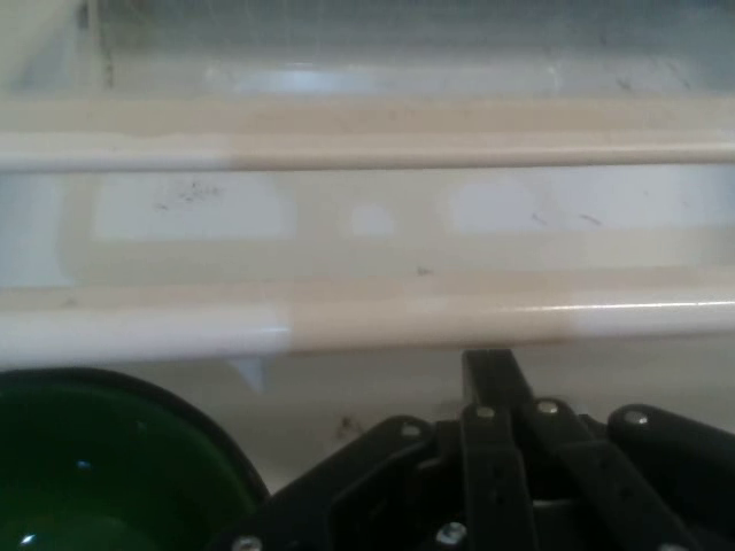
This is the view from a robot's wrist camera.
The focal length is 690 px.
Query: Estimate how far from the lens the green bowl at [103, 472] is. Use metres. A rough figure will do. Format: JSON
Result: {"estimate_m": 0.23}
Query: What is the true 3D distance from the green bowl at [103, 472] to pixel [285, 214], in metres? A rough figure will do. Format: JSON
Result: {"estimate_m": 0.14}
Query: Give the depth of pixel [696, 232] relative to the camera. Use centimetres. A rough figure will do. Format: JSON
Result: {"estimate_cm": 34}
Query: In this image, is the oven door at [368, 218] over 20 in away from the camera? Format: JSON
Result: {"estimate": false}
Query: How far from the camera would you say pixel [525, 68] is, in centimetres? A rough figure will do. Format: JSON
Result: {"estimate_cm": 38}
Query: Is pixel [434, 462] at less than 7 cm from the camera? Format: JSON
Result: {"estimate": false}
